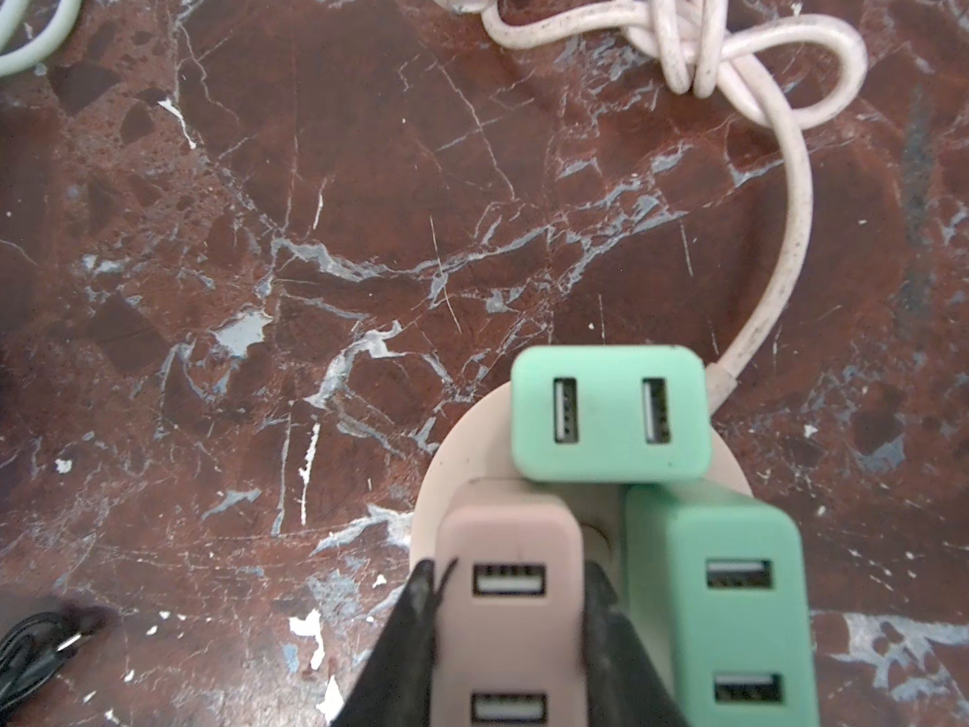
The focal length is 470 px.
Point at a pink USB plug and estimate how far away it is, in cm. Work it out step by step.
Pixel: (507, 673)
Edge pixels: (441, 603), (582, 603)
Span in pixels = 582 - 441 = 141 px
True span ~ 2.3 cm
Distance from the camera = focal length * true span / span in pixels = 470 * 2.3 / 141 = 7.7 cm
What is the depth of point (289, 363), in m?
0.174
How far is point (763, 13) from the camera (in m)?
0.191
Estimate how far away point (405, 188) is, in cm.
18.4
